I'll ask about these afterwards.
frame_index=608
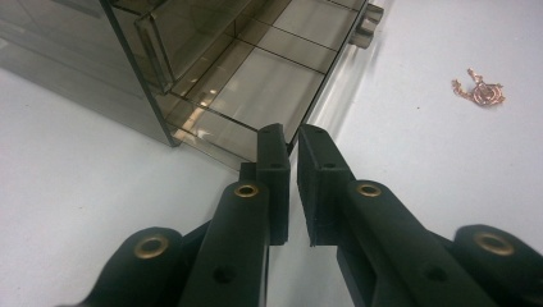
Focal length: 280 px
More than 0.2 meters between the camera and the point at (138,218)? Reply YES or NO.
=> NO
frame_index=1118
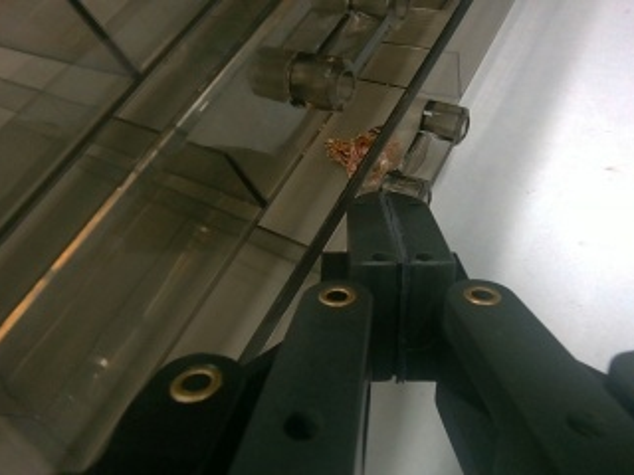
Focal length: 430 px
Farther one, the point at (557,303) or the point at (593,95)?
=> the point at (593,95)
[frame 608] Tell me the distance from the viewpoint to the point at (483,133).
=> 0.150 meters
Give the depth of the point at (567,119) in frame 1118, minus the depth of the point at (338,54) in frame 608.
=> -0.050 meters
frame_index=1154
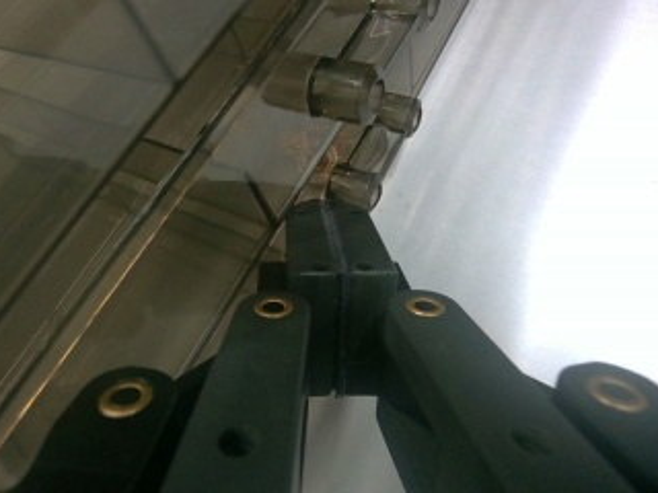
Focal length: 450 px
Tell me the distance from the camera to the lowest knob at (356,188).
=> 0.105 meters
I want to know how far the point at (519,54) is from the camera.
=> 0.150 meters
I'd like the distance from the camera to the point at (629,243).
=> 0.114 meters
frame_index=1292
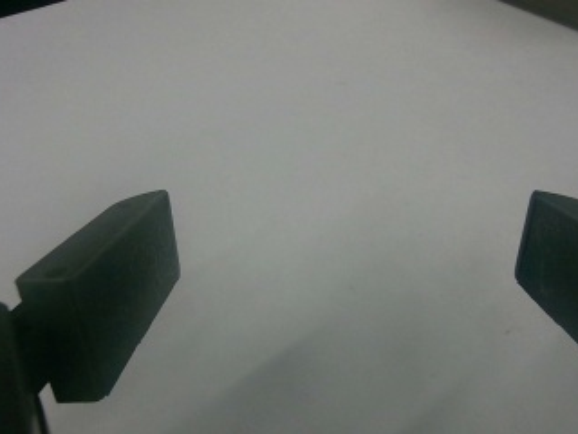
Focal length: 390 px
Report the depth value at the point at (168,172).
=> 0.182 meters
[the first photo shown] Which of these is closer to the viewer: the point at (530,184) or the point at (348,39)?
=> the point at (530,184)
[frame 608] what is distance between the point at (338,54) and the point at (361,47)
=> 0.017 meters
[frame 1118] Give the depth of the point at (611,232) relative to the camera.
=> 0.105 meters
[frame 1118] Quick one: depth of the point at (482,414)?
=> 0.062 meters
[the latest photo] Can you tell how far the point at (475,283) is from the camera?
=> 0.127 meters
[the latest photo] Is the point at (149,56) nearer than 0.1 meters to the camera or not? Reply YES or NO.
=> NO
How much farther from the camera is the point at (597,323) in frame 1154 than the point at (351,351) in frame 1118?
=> 0.046 meters
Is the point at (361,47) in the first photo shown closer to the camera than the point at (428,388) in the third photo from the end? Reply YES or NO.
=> NO
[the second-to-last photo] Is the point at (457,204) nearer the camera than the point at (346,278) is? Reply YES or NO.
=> NO
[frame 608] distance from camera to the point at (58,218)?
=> 0.117 meters
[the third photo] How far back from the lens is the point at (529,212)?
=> 0.123 meters
